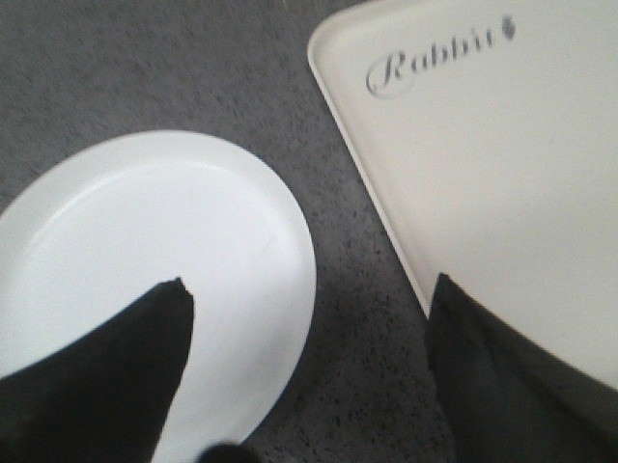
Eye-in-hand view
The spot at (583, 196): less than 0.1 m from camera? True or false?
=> False.
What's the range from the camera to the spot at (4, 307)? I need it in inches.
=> Approximately 10.2 in.
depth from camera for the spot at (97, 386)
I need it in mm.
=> Approximately 80 mm.
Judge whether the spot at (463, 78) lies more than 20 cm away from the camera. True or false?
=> True.
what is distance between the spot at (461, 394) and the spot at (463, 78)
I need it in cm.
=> Approximately 23.0 cm.
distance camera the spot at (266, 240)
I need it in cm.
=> Approximately 25.9 cm.
